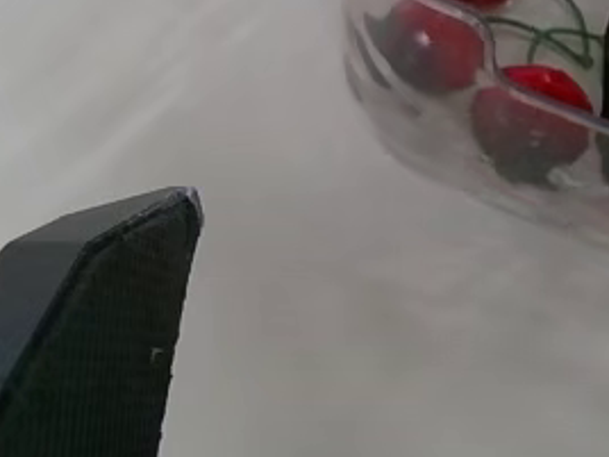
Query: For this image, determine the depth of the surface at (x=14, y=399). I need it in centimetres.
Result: I'd estimate 6.4 centimetres.
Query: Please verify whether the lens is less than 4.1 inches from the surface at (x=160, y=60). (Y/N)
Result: N
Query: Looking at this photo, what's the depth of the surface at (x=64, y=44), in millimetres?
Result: Around 261 millimetres.
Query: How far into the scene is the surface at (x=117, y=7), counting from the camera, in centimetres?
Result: Around 26.8 centimetres.
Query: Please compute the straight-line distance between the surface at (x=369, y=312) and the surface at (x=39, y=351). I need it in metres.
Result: Close to 0.156 metres.
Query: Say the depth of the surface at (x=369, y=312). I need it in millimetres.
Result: I'd say 219 millimetres.
